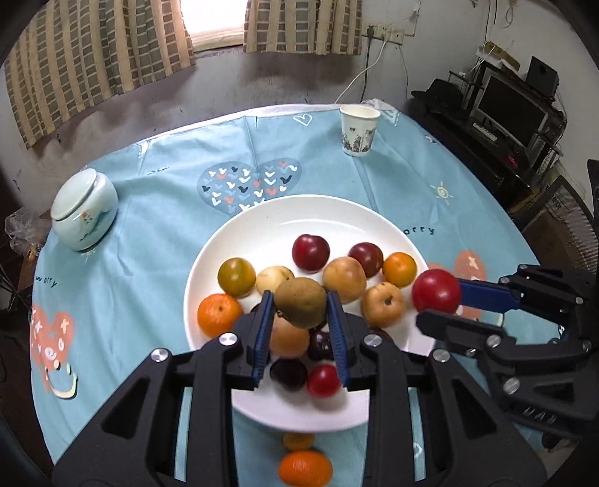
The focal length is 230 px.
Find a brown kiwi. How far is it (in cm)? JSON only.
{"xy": [301, 302], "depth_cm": 10.8}
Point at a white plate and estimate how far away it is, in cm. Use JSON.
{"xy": [285, 221], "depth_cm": 27.5}
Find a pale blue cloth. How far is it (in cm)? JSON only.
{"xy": [157, 210], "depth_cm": 29.9}
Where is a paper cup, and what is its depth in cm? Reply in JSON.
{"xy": [358, 129], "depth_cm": 34.8}
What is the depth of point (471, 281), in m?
0.114
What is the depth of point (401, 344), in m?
0.199
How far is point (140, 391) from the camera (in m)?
0.047
